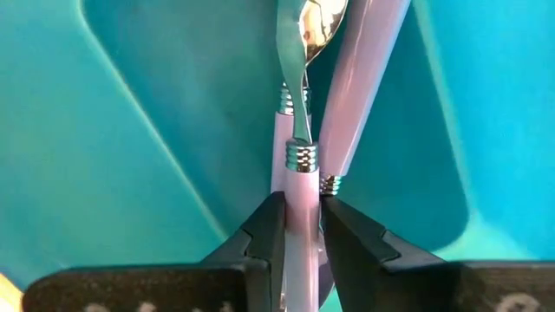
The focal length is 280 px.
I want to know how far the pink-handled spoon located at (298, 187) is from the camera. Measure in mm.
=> 95 millimetres.
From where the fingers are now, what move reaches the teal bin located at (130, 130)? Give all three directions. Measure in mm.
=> 72 millimetres to the left, then 26 millimetres up, then 13 millimetres forward.
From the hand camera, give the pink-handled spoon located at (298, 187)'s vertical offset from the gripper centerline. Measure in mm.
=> 12 millimetres up.
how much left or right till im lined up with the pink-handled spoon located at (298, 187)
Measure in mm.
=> 5 millimetres to the left.
